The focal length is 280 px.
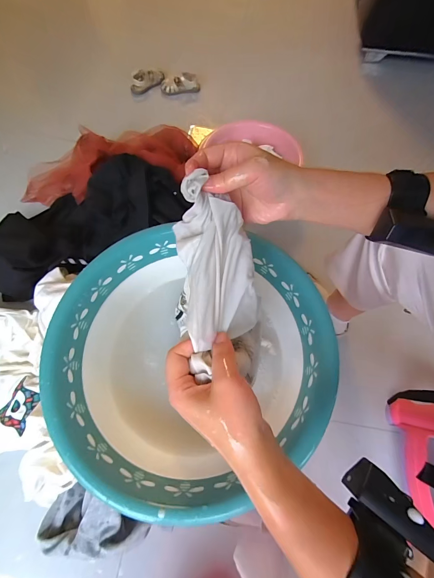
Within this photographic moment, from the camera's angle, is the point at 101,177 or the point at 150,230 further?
the point at 101,177

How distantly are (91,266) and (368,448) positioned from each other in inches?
28.48

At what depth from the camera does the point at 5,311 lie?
70.3 cm

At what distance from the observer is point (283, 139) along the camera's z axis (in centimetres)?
90.0

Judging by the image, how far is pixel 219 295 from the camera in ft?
0.854

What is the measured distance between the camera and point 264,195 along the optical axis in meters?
0.274

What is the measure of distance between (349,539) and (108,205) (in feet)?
2.648

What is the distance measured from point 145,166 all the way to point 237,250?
57.5 centimetres

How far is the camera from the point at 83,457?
1.035ft

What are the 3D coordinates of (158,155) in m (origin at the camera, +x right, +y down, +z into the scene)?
(-0.154, -0.349, 0.727)

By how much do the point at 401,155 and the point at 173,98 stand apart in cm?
97.0

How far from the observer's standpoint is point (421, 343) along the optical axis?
0.730m

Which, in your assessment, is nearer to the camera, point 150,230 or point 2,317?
point 150,230

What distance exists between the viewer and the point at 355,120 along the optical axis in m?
1.153

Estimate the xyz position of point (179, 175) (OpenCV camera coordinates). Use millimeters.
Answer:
(-99, -298, 729)

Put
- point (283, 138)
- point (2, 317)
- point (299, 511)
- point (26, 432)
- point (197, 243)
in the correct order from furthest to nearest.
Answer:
point (283, 138) → point (2, 317) → point (26, 432) → point (197, 243) → point (299, 511)

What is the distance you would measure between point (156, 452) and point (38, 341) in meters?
0.460

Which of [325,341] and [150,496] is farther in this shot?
[325,341]

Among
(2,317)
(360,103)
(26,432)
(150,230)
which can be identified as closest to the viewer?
(150,230)

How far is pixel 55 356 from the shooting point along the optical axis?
1.171 ft

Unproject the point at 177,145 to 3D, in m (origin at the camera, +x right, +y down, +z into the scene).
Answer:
(-0.124, -0.448, 0.871)

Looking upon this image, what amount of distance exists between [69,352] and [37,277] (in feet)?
1.539

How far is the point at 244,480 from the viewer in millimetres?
205
